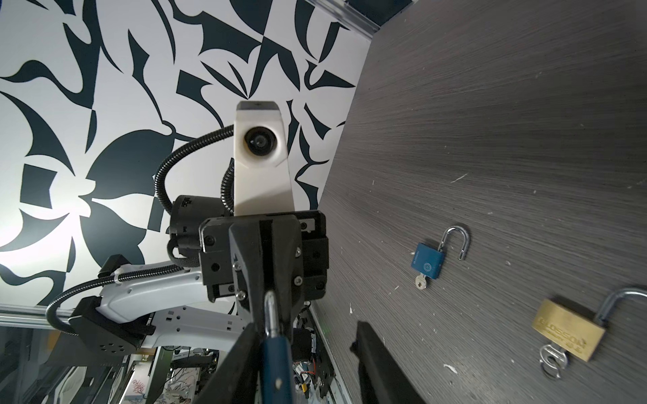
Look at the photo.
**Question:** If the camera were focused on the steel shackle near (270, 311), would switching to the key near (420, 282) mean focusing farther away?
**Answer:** Yes.

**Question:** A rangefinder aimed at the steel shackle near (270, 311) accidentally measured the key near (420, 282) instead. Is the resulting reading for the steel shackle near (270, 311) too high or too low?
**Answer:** Too high.

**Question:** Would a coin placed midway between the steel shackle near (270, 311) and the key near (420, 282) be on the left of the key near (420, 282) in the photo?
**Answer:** Yes.

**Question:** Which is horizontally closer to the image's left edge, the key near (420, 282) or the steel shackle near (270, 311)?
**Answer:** The steel shackle.

